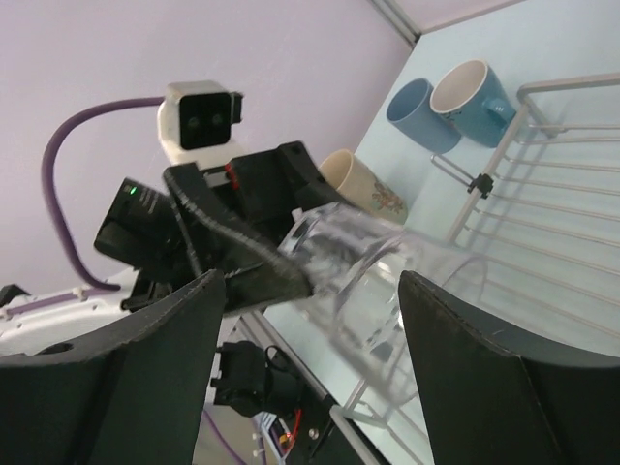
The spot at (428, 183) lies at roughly 59.2 centimeters from the camera.
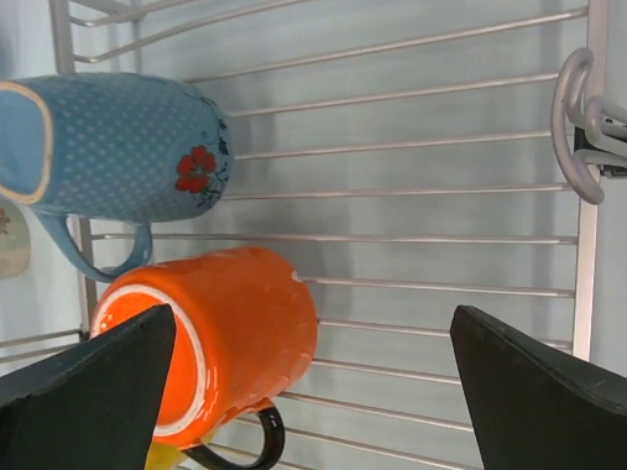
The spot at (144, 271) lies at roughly 21.6 centimeters from the camera.
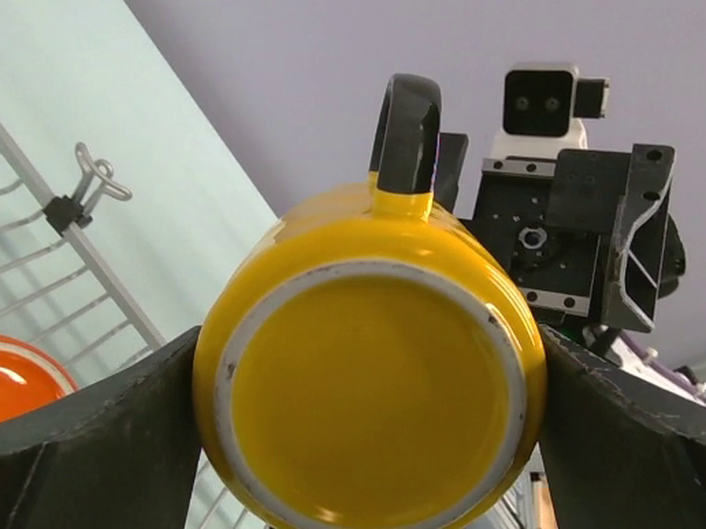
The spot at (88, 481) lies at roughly 8.1 centimeters from the camera.
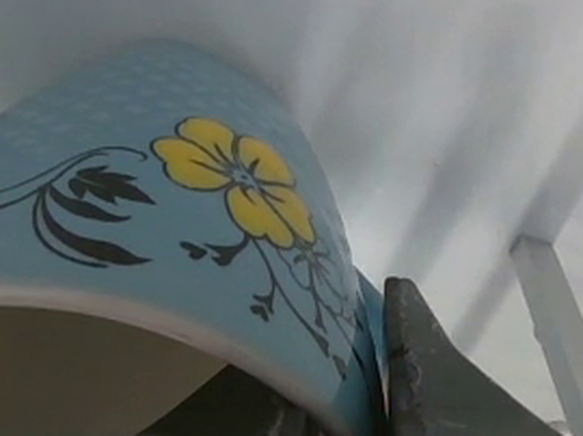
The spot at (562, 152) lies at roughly 20.0 centimeters from the camera.
